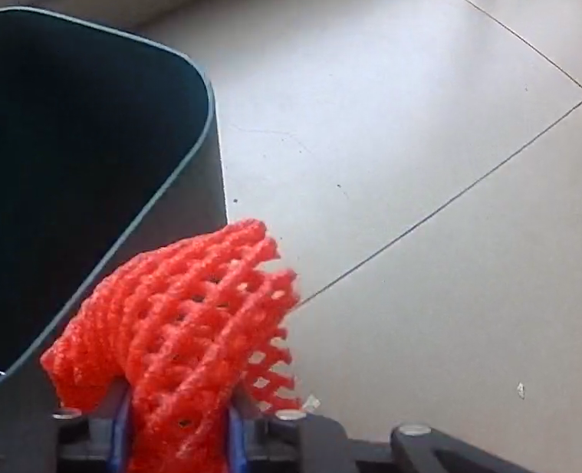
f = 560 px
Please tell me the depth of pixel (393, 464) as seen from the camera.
8.9 cm.
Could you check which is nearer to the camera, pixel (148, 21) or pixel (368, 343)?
Pixel (368, 343).
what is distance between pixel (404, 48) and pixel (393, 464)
66.2 cm.
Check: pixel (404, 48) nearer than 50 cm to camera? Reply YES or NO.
NO.
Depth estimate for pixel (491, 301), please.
51.1 cm.
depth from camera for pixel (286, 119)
60.7 cm.
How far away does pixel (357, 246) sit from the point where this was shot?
53.4 cm.
